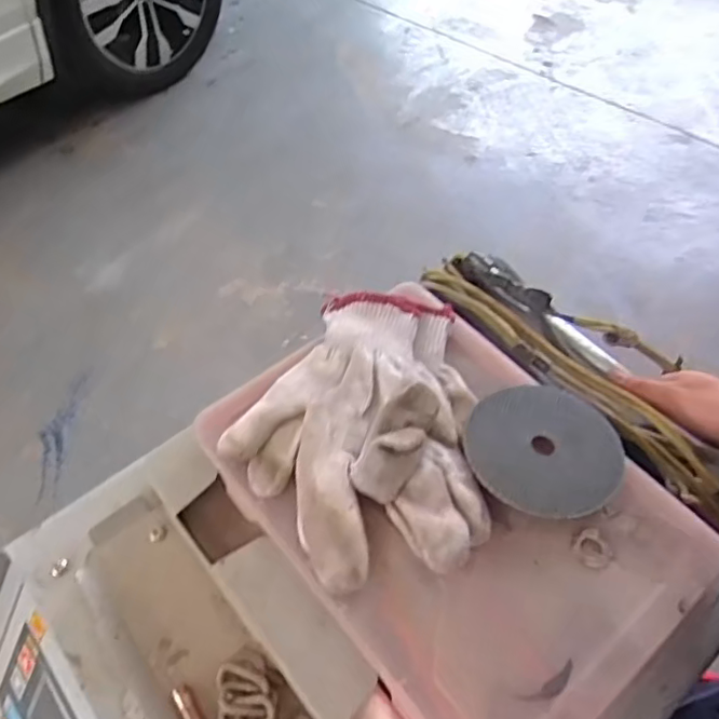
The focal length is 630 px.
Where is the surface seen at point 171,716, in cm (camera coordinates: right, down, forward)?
(-11.2, 21.3, 37.3)

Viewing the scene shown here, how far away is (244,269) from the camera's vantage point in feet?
6.408

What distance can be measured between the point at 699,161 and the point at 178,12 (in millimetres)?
2018

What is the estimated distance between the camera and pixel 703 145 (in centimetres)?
224.2

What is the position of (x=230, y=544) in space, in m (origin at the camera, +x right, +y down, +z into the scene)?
(-0.092, 0.132, 0.446)

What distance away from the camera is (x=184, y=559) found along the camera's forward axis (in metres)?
0.436

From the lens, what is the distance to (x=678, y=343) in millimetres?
1810

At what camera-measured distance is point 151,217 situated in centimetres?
190.1

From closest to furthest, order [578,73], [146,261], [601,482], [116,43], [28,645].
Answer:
[601,482] < [28,645] < [146,261] < [116,43] < [578,73]

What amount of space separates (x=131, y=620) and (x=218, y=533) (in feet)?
0.252

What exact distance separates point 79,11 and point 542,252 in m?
1.742

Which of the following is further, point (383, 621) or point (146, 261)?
point (146, 261)

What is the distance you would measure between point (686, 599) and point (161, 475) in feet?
1.126

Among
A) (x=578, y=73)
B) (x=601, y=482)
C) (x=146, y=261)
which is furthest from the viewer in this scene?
(x=578, y=73)

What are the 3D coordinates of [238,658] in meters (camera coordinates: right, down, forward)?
(-0.077, 0.189, 0.396)

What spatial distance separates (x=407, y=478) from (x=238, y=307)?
1.498 meters

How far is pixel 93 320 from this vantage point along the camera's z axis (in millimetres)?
1762

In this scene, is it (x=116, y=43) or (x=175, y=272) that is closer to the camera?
(x=175, y=272)

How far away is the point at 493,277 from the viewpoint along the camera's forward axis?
554mm

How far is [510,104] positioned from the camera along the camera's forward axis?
2.419 metres

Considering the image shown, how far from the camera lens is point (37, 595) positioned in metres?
0.421

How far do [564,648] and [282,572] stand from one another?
0.174m
